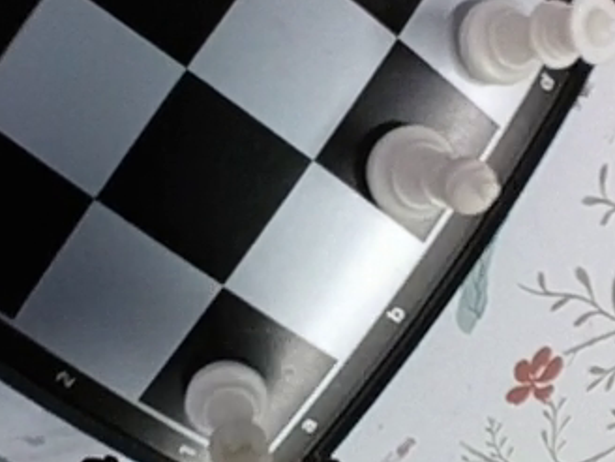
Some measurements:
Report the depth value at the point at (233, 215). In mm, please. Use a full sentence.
The point at (233, 215) lies at roughly 128 millimeters from the camera.
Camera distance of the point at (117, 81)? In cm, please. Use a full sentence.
Along the camera's viewing axis, the point at (117, 81) is 11.7 centimeters out.
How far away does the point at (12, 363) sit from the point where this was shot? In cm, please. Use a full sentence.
In this image, the depth of the point at (12, 363) is roughly 12.3 centimeters.
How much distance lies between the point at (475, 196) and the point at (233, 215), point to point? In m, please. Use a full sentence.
The estimated distance from the point at (233, 215) to the point at (475, 196) is 0.049 meters.
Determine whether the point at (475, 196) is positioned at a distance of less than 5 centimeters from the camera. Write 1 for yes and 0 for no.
0
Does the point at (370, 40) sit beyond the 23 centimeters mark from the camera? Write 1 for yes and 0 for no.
0
